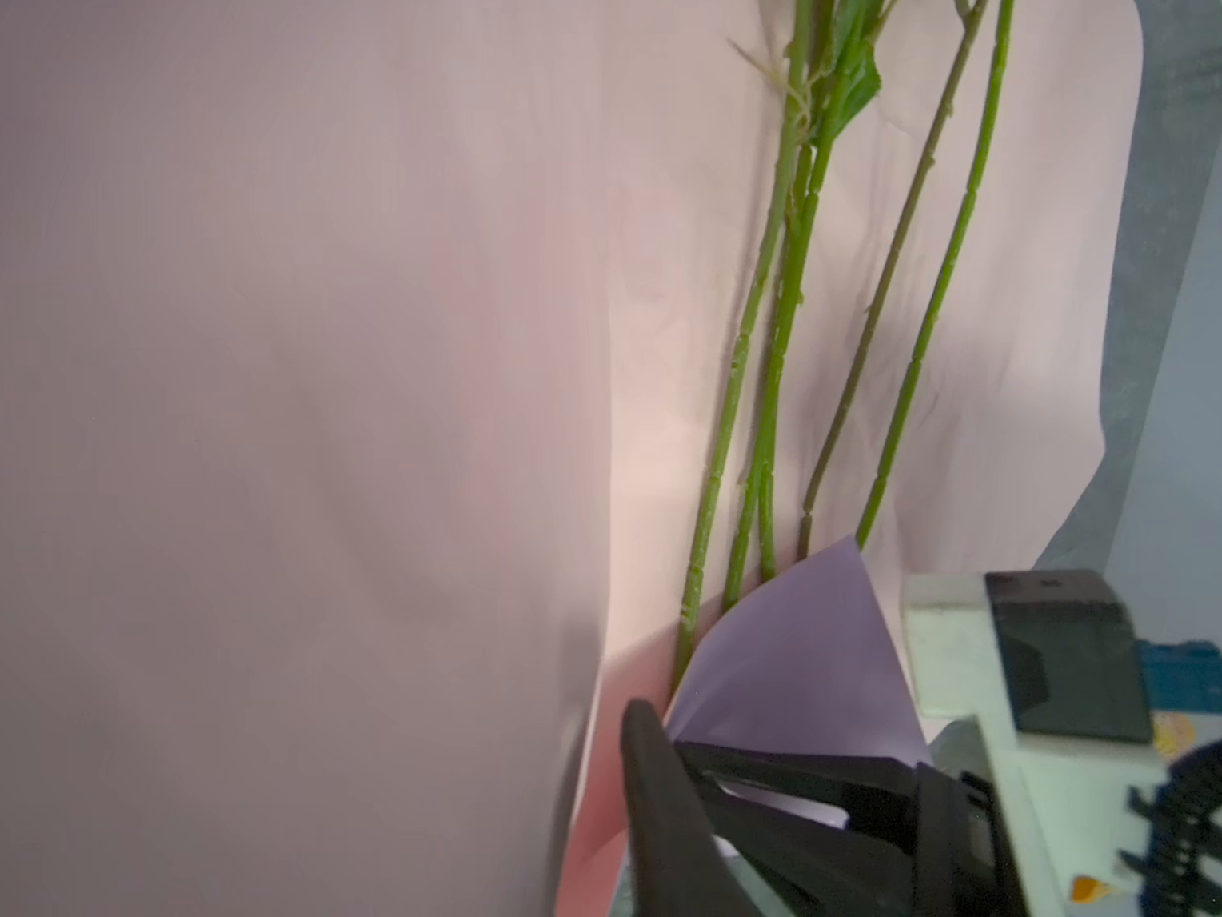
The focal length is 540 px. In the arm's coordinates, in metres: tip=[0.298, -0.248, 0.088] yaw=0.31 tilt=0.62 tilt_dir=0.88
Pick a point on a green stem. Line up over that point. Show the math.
Green stem: pixel (917, 354)
Spot straight below the gripper: (425, 584)
Offset right in the picture ≈ 0.231 m
Offset up in the picture ≈ 0.058 m
Picture right, in the arm's axes = (cos(yaw), sin(yaw)) = (cos(0.31), sin(0.31)) = (0.952, 0.305)
Picture up, in the arm's axes = (-sin(yaw), cos(yaw)) = (-0.305, 0.952)
Move = offset right · picture right + offset up · picture up = 0.231 · (0.952, 0.305) + 0.058 · (-0.305, 0.952) = (0.202, 0.126) m
Target = tip + move = (0.298, -0.248) + (0.202, 0.126) = (0.500, -0.122) m
Distance to move = √(0.202² + 0.126²) = 0.238 m
Lined up before the move (within 0.02 m)? 0.238 ≥ 0.02, so no
